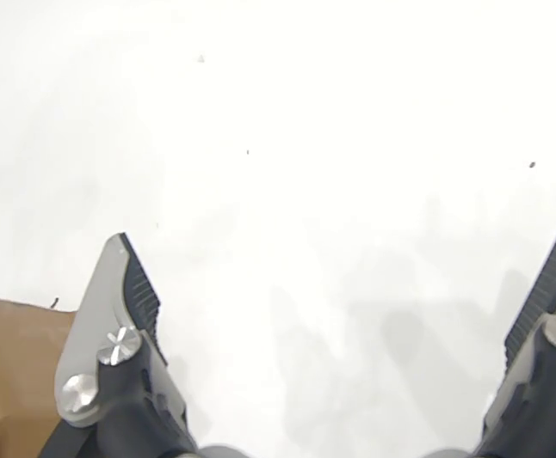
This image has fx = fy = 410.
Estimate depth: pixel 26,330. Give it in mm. 212 millimetres.
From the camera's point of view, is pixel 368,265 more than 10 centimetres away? Yes.
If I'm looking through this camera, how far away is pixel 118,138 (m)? 0.331 metres.
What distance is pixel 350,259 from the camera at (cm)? 22.1 centimetres.
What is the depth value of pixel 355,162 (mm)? 240 millimetres.
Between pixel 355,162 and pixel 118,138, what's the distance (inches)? 7.7 inches.
